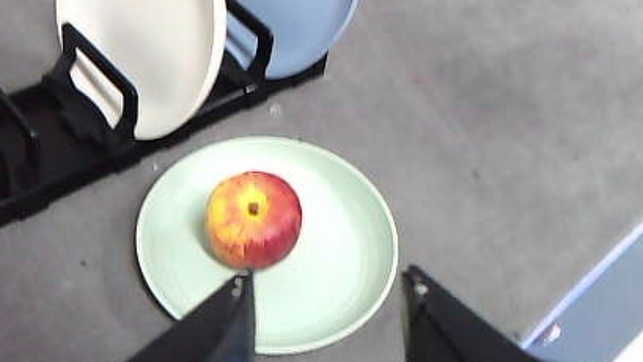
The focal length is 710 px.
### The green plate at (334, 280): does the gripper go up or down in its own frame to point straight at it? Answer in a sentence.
In the gripper's frame, the vertical direction toward the green plate at (334, 280) is down.

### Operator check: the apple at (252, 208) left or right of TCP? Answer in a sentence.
For alignment with the apple at (252, 208), the direction of travel is left.

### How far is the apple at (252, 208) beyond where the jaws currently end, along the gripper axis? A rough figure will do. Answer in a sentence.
In the gripper's forward direction, the gap from the tips to the apple at (252, 208) measures 14 inches.

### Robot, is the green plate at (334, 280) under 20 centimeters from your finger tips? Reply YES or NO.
NO

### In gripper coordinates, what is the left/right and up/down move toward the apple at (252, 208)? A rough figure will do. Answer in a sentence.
Aligning the claw with the apple at (252, 208) in the end effector's frame takes 2 inches left and 6 inches down.

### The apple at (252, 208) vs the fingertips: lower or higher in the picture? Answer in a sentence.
In the picture, the apple at (252, 208) appears higher than the fingertips.

